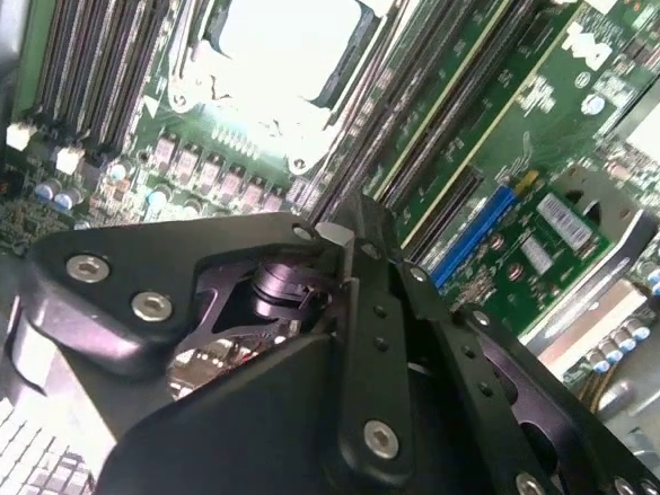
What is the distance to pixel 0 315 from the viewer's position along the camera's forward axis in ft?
0.61

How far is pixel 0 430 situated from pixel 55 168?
0.23 metres

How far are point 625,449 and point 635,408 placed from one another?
0.568 feet

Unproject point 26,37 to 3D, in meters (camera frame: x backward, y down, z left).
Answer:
(-0.175, -0.083, 0.120)

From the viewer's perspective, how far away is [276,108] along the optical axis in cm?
18.1

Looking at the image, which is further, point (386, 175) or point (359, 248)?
point (386, 175)

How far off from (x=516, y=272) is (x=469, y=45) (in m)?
0.09

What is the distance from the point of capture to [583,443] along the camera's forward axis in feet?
0.29

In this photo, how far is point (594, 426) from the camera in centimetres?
9.6

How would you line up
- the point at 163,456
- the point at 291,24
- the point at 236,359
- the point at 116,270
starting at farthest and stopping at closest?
the point at 236,359 → the point at 291,24 → the point at 116,270 → the point at 163,456

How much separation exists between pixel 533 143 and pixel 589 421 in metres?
0.13

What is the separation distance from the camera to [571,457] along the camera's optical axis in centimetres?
9.1

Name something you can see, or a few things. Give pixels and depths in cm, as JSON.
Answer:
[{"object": "CPU socket", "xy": [287, 45], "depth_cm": 16.7}]

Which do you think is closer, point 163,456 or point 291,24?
point 163,456

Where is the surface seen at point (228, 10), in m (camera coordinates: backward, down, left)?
(-0.163, -0.087, 0.037)

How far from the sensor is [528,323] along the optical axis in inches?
5.92

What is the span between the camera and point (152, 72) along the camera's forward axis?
0.592 feet

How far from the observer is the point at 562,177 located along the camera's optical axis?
173 millimetres
